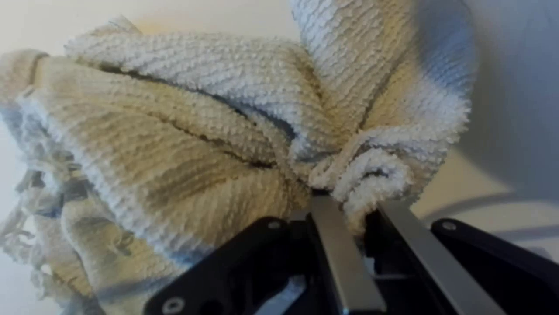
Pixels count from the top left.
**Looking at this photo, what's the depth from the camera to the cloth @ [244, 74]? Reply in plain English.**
Depth: 131 mm.

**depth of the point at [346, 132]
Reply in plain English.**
Somewhere near 140 mm.

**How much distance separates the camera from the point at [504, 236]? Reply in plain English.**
It's about 186 mm away.

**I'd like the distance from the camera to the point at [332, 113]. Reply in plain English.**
It's roughly 140 mm from the lens.

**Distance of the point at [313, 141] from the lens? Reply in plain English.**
Its depth is about 132 mm.

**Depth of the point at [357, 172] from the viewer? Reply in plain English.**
It's roughly 131 mm from the lens.

